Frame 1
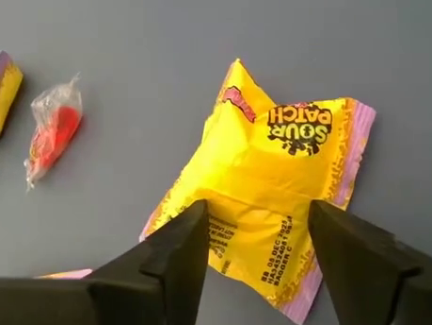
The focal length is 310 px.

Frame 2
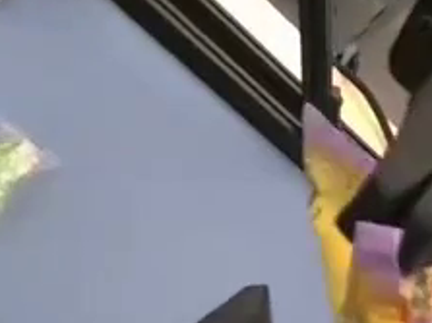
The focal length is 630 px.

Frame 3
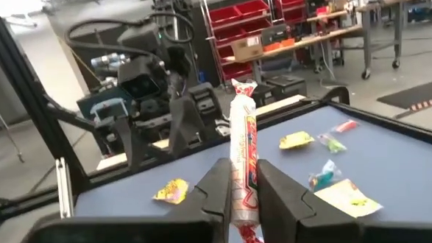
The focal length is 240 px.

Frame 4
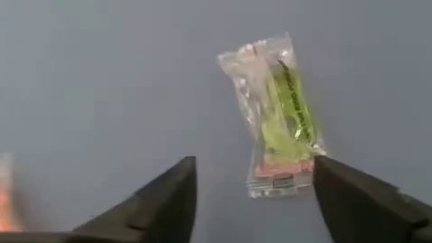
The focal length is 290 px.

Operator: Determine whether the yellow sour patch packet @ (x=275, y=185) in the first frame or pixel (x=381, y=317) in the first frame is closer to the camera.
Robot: pixel (x=381, y=317) in the first frame
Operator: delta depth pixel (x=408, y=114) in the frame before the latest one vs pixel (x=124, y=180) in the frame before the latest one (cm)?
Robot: 153.8
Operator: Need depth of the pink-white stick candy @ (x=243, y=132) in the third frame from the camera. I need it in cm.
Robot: 10.8
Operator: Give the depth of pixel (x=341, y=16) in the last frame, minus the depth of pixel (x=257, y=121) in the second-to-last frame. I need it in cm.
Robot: -54.1
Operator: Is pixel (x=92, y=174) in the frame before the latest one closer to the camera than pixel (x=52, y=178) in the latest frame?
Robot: no
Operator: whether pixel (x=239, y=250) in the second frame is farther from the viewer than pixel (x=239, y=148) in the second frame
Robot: no
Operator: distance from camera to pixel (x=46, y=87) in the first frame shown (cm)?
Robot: 23.6
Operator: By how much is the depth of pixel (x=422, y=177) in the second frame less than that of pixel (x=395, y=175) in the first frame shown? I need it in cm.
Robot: 2.2
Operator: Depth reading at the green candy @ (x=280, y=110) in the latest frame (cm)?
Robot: 14.0
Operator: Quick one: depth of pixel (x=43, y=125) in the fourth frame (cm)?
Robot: 16.1
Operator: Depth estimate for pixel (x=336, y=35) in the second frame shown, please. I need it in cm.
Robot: 43.7
